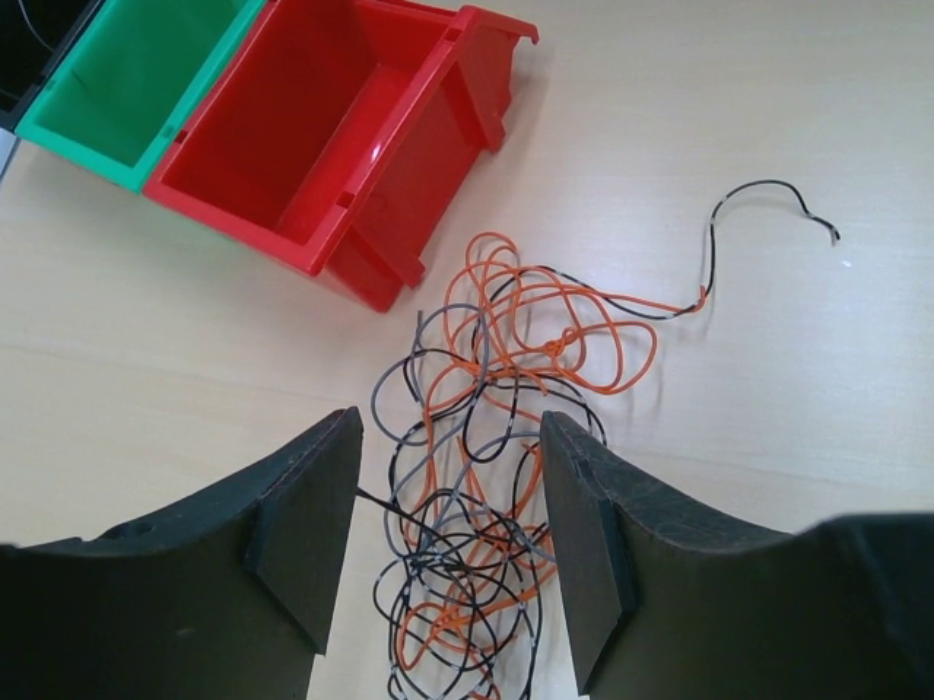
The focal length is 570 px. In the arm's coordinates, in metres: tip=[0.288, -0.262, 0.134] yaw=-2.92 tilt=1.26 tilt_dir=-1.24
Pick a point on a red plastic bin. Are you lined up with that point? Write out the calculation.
Red plastic bin: at (339, 134)
Spot straight below the gripper: (543, 482)
Offset right in the image: about -0.114 m
Offset up in the image: about 0.214 m
Image right, in the arm's axes = (cos(yaw), sin(yaw)) = (cos(-2.92), sin(-2.92)) = (-0.976, -0.220)
Image up, in the arm's axes = (-sin(yaw), cos(yaw)) = (0.220, -0.976)
Move = offset right * image right + offset up * image up = -0.114 * (-0.976, -0.220) + 0.214 * (0.220, -0.976) = (0.158, -0.184) m
New position = tip + move = (0.288, -0.262) + (0.158, -0.184) = (0.446, -0.446) m
Length of the move = sqrt(0.158^2 + (-0.184)^2) = 0.243 m
Lined up (within 0.02 m)? 0.243 >= 0.02, so no
